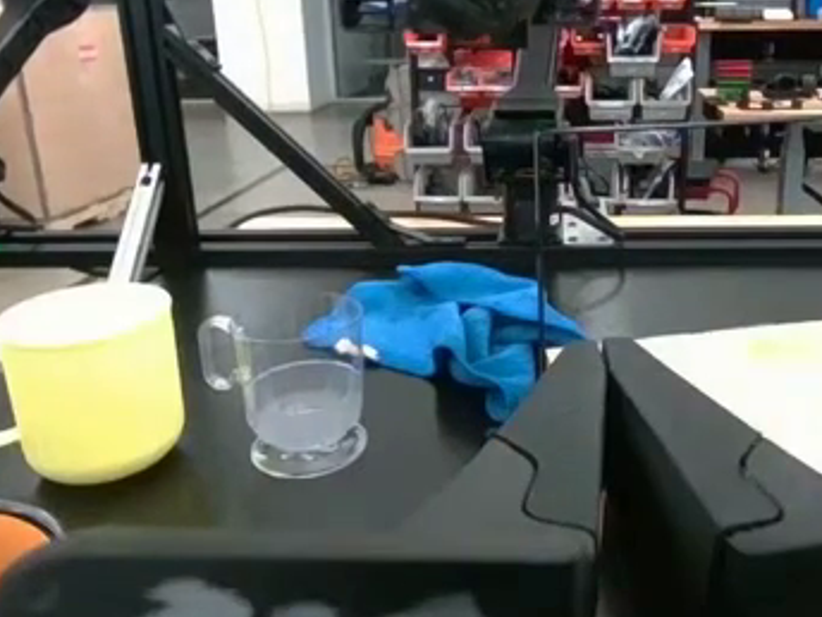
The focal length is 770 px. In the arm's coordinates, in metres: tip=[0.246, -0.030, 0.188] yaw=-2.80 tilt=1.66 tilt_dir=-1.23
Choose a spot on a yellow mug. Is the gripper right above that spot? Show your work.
Yellow mug: at (84, 350)
Where the gripper would land: below the image
Gap right in the image ≈ -0.235 m
Gap up in the image ≈ 0.261 m
Image right, in the arm's axes = (cos(yaw), sin(yaw)) = (cos(-2.80), sin(-2.80)) = (-0.942, -0.335)
Image up, in the arm's axes = (-sin(yaw), cos(yaw)) = (0.335, -0.942)
Move = gap right · image right + gap up · image up = -0.235 · (-0.942, -0.335) + 0.261 · (0.335, -0.942) = (0.309, -0.167) m
New position = tip + move = (0.246, -0.030) + (0.309, -0.167) = (0.555, -0.197) m
Length of the move = √(0.309² + (-0.167)²) = 0.351 m
Lined up (within 0.02 m)? 0.351 ≥ 0.02, so no
